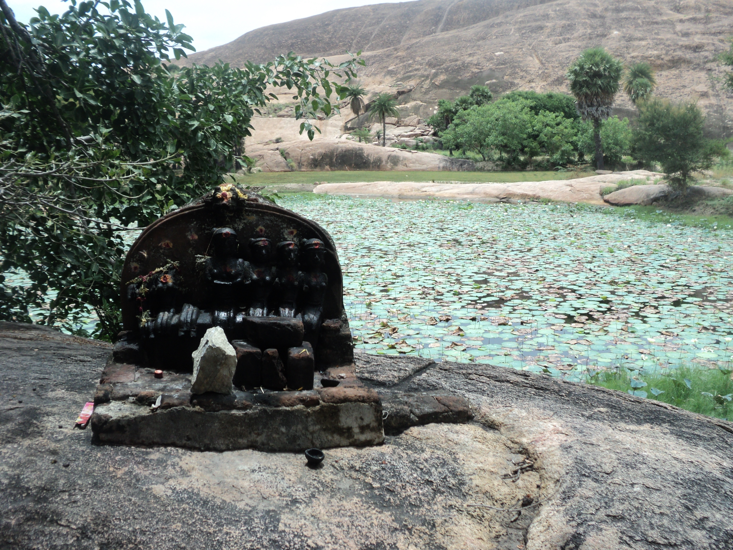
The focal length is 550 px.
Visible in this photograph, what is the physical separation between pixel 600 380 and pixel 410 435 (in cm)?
193

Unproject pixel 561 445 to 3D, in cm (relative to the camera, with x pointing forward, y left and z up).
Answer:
(245, -88, -76)

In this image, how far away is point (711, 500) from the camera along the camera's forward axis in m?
2.03

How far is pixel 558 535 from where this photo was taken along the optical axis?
1890mm

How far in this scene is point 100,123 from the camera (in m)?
4.13

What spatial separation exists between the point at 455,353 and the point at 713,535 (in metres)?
2.59

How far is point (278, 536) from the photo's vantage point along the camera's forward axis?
5.95ft

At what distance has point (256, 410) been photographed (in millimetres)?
2316

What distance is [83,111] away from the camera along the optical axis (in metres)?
3.87

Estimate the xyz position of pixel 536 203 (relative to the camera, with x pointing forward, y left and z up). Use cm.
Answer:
(1623, -504, 212)

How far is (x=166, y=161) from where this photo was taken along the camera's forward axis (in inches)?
159

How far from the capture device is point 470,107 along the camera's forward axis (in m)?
35.2

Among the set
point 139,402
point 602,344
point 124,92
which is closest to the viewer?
point 139,402

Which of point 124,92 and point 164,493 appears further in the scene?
point 124,92

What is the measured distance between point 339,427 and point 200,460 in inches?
23.5

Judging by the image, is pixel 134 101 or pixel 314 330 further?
pixel 134 101

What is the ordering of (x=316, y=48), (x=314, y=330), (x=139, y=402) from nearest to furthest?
(x=139, y=402) → (x=314, y=330) → (x=316, y=48)

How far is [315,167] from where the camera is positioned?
2831 cm

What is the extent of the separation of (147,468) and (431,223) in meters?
10.2

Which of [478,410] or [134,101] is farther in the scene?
[134,101]

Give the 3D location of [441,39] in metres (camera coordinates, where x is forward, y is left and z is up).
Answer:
(53.12, -7.27, 22.85)

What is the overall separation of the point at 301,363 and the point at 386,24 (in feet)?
225

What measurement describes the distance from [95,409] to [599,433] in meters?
2.25
